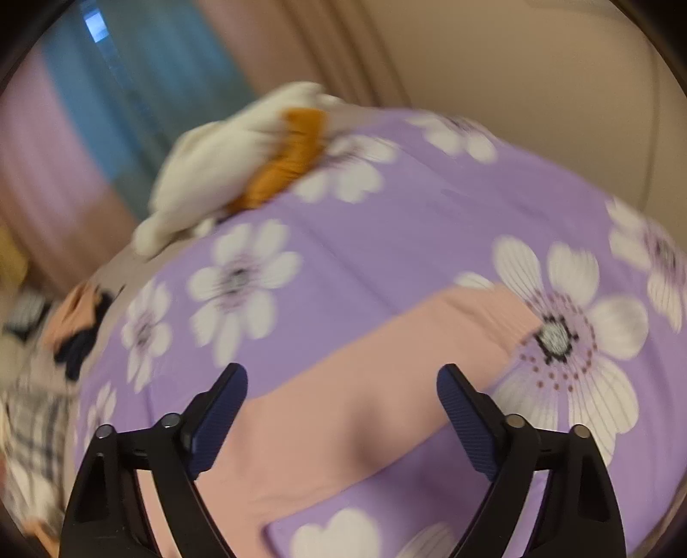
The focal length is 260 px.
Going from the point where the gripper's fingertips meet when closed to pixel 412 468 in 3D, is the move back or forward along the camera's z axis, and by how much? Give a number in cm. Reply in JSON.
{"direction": "forward", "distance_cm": 5.9}

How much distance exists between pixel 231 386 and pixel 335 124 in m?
0.731

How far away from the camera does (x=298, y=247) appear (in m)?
0.407

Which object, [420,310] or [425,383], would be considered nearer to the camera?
[425,383]

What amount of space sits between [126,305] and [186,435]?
68.9cm

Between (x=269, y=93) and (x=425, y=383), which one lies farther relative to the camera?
(x=269, y=93)

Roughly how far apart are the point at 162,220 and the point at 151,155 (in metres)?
0.670

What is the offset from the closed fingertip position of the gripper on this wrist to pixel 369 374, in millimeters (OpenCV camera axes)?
(26, 44, 130)

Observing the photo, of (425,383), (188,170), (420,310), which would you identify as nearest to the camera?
(425,383)

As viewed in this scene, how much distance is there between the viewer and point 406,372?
0.245m

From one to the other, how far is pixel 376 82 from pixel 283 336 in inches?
50.68

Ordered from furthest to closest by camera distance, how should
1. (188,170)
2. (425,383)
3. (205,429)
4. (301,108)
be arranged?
(188,170) → (301,108) → (425,383) → (205,429)

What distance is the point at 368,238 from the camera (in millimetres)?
376

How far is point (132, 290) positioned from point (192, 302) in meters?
0.348

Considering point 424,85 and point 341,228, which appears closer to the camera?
point 341,228

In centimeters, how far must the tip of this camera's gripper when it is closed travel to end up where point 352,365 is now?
14.9

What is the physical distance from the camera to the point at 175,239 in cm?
68.0

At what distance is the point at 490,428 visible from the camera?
6.3cm

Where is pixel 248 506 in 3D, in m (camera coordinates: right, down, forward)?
(-0.101, 0.226, 0.204)

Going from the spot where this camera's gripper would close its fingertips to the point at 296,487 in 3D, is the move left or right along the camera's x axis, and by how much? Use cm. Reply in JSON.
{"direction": "left", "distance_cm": 4.7}

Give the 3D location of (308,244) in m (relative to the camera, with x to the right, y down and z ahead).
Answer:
(-0.052, -0.078, 0.403)

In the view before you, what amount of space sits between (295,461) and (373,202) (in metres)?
0.386

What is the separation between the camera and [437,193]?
1.268 ft

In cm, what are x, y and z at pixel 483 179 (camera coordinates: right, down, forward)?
(23.6, -19.5, 37.1)

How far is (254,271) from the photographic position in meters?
0.411

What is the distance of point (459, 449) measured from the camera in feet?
0.599

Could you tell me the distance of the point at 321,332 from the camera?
1.029 feet
